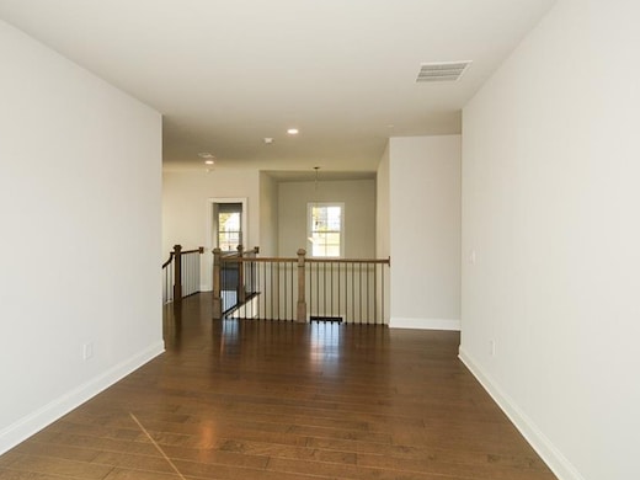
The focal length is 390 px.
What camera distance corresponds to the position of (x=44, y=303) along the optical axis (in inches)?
100

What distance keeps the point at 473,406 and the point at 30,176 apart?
138 inches

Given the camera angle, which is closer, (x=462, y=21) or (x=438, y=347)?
(x=462, y=21)

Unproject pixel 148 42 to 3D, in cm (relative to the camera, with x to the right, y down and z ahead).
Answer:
(-112, -128, 250)

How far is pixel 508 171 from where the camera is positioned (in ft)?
9.44

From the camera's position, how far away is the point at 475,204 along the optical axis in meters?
3.64

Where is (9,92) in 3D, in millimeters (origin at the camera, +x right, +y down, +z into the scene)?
(-1872, -886, 2258)

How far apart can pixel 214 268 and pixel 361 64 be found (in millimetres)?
3877

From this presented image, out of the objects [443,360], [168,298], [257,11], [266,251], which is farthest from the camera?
[266,251]

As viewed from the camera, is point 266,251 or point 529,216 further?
point 266,251

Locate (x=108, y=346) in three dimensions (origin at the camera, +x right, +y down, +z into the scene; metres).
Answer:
(-1.80, 0.91, 3.24)

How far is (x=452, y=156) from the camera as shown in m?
5.25

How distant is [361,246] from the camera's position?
33.5ft

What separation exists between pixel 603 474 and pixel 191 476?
1.98 m

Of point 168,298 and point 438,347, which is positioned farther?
point 168,298

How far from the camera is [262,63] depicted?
2852mm

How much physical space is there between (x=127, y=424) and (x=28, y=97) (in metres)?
2.24

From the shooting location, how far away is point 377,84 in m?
3.30

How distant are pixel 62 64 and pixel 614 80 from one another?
324 cm

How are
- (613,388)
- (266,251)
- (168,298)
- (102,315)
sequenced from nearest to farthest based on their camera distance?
1. (613,388)
2. (102,315)
3. (168,298)
4. (266,251)

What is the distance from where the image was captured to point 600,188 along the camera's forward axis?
5.99 ft

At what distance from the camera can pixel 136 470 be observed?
2.10m

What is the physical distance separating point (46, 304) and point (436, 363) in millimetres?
3448
